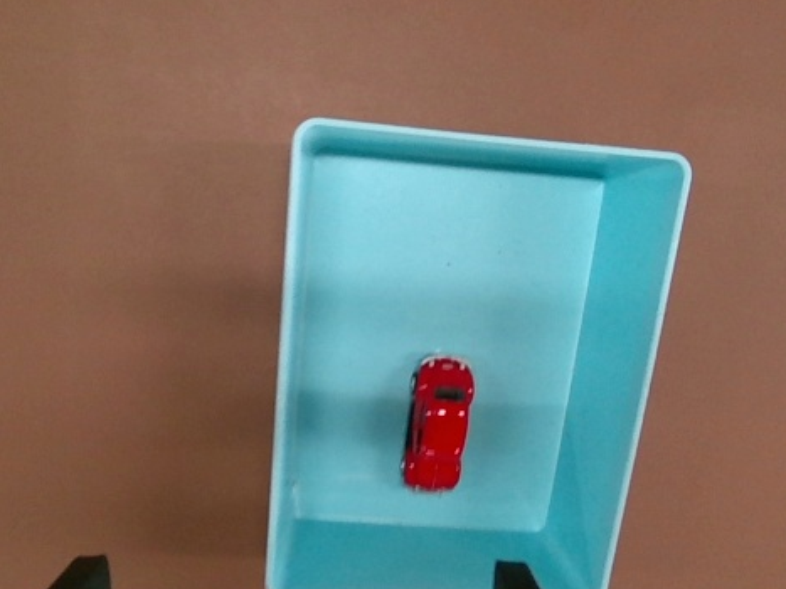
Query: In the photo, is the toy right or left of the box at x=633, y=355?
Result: Left.
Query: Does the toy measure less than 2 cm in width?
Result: No.
